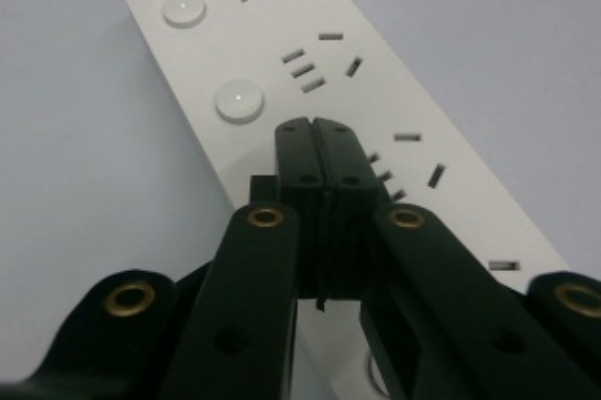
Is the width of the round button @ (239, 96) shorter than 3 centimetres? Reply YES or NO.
YES.
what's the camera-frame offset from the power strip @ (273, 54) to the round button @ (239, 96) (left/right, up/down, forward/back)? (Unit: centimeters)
left 1.0; down 1.5; back 0.7
